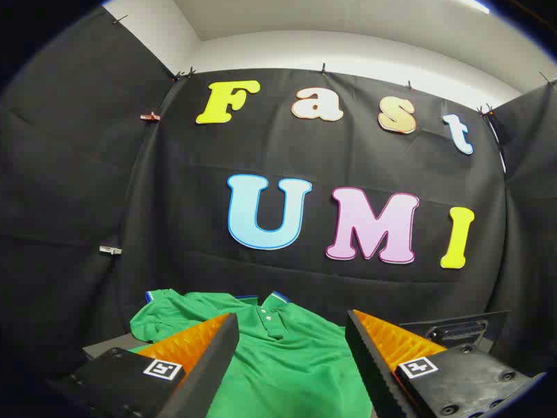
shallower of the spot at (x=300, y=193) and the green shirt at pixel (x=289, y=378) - The green shirt at pixel (x=289, y=378)
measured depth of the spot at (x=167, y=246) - 88.6 cm
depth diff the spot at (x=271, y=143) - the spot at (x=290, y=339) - 69.9 cm
